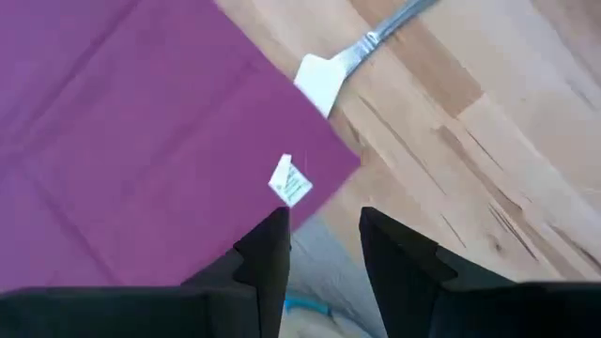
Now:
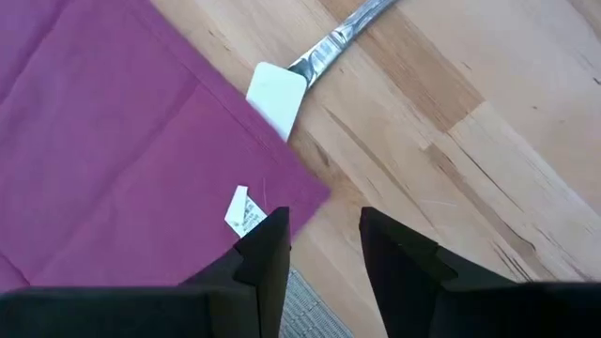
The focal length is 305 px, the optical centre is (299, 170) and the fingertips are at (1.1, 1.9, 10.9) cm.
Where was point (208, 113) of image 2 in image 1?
[260, 93]
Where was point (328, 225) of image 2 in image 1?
[356, 191]
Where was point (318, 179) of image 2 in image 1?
[351, 151]
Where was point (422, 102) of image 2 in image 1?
[435, 93]
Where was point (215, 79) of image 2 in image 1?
[266, 65]
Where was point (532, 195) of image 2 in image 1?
[521, 168]
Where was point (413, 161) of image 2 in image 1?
[427, 139]
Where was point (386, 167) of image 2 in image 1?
[406, 143]
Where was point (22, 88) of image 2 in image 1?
[94, 65]
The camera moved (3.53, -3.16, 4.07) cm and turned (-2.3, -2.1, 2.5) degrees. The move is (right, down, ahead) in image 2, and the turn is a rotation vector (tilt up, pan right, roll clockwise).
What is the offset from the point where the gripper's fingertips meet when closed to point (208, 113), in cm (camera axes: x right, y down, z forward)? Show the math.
Match in image 1: (260, 93)
Lens distortion: small
With the camera's turn undone = (260, 93) rotated by (2.3, 2.1, -2.5) degrees = (267, 82)
Parallax in x = 267 - 208 = 59 px
Pixels from centre = 267 - 299 = -32 px
Depth = (focal length * move right - pixels from centre * move ahead) / parallax = (305 * 3.53 - (-32) * 4.07) / 59 = (1076.65 - (-130.24)) / 59 = 1206.89 / 59 = 20.5 cm
Right of the camera = (x - centre x) * depth / focal length = (208 - 299) * 20.5 / 305 = -6.1 cm
Down from the camera = (y - centre y) * depth / focal length = (113 - 170) * 20.5 / 305 = -3.8 cm
Offset = (right, down, depth) - fingertips = (-6.1, -3.8, 20.5) - (1.1, 1.9, 10.9) = (-7.2, -5.7, 9.6) cm
Between the fingers? no
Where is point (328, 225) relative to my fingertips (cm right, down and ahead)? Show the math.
Match in image 1: (356, 191)
Lens distortion: small
With the camera's turn undone = (356, 191) rotated by (2.3, 2.1, -2.5) degrees = (368, 176)
Parallax in y = 176 - 225 = -49 px
Pixels from centre = 176 - 170 = 6 px
Depth = (focal length * move down - pixels from centre * move ahead) / parallax = (305 * (-3.16) - 6 * 4.07) / (-49) = (-963.8 - 24.42) / (-49) = -988.22 / (-49) = 20.2 cm
Right of the camera = (x - centre x) * depth / focal length = (328 - 299) * 20.2 / 305 = 1.9 cm
Down from the camera = (y - centre y) * depth / focal length = (225 - 170) * 20.2 / 305 = 3.6 cm
Offset = (right, down, depth) - fingertips = (1.9, 3.6, 20.2) - (1.1, 1.9, 10.9) = (0.8, 1.7, 9.3) cm
Between the fingers? no
